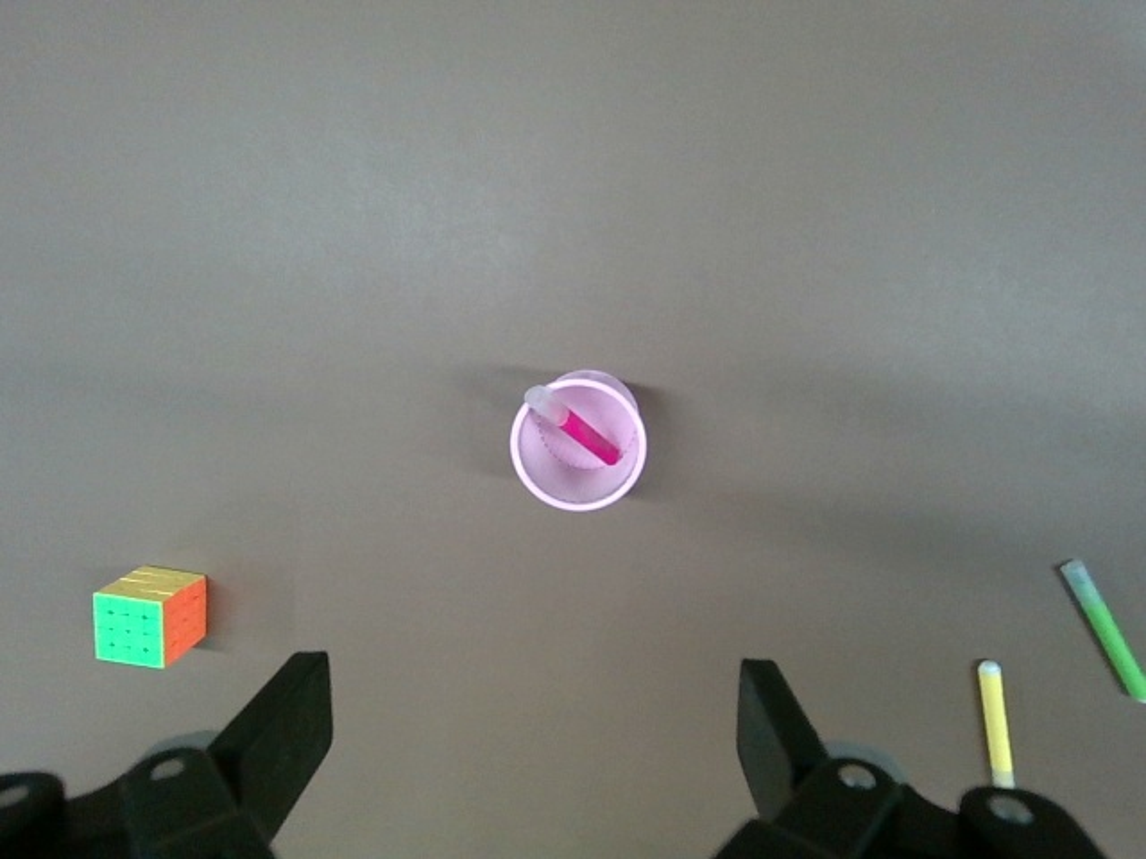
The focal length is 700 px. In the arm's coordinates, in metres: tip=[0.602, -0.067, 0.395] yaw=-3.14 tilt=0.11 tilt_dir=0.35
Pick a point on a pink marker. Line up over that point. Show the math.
Pink marker: pixel (543, 401)
Going straight down, the gripper lands at: (614, 456)
Offset right in the picture ≈ -0.041 m
Offset up in the picture ≈ 0.050 m
Picture right, in the arm's axes = (cos(yaw), sin(yaw)) = (cos(-3.14), sin(-3.14)) = (-1.000, -0.002)
Picture up, in the arm's axes = (-sin(yaw), cos(yaw)) = (0.002, -1.000)
Move = offset right · picture right + offset up · picture up = -0.041 · (-1.000, -0.002) + 0.050 · (0.002, -1.000) = (0.041, -0.050) m
New position = tip + move = (0.602, -0.067) + (0.041, -0.050) = (0.643, -0.117) m
Length of the move = √(0.041² + (-0.050)²) = 0.065 m
Already lined up (within 0.02 m)? 0.065 ≥ 0.02, so no
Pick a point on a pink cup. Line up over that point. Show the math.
Pink cup: pixel (555, 466)
Going straight down, the gripper lands at: (614, 456)
Offset right in the picture ≈ -0.046 m
Offset up in the picture ≈ -0.008 m
Picture right, in the arm's axes = (cos(yaw), sin(yaw)) = (cos(-3.14), sin(-3.14)) = (-1.000, -0.002)
Picture up, in the arm's axes = (-sin(yaw), cos(yaw)) = (0.002, -1.000)
Move = offset right · picture right + offset up · picture up = -0.046 · (-1.000, -0.002) + (-0.008) · (0.002, -1.000) = (0.046, 0.008) m
New position = tip + move = (0.602, -0.067) + (0.046, 0.008) = (0.648, -0.059) m
Length of the move = √(0.046² + 0.008²) = 0.047 m
Already lined up (within 0.02 m)? 0.047 ≥ 0.02, so no
